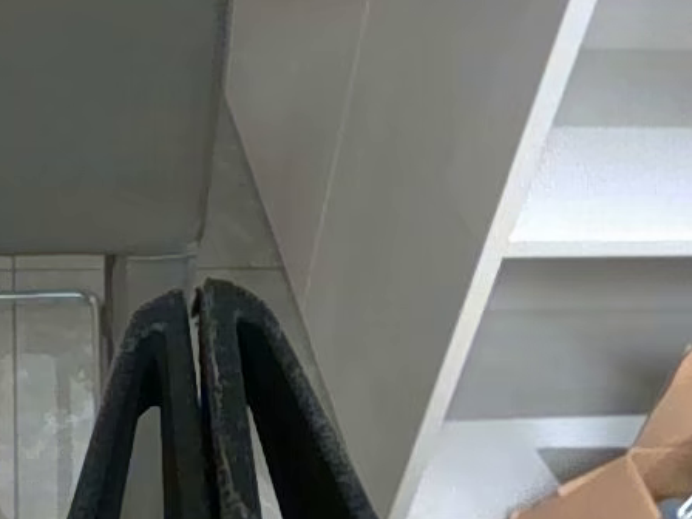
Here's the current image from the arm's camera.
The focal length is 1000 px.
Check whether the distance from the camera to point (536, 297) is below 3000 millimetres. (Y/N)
Y

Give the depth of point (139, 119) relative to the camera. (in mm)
533

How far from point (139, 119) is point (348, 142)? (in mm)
587

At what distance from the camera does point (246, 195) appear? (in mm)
1657

